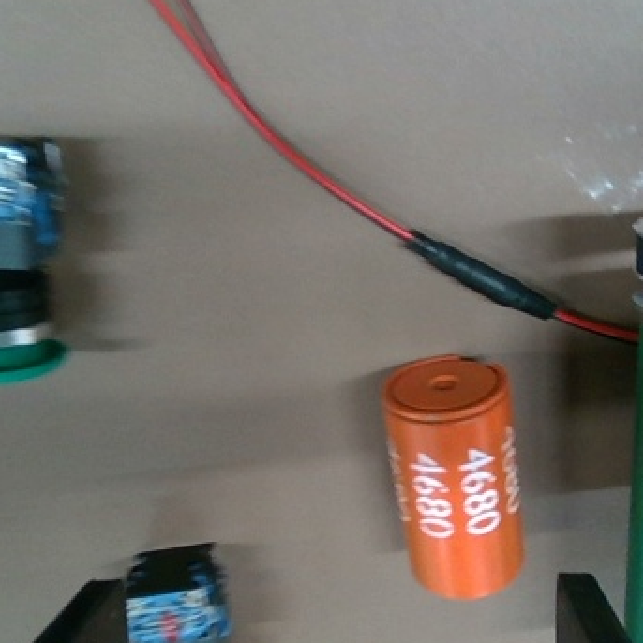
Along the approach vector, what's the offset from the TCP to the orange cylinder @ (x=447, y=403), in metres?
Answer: 0.085 m
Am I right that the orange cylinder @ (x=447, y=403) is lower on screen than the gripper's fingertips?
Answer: no
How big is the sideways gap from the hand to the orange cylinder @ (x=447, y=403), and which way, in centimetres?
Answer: 2.9 cm right
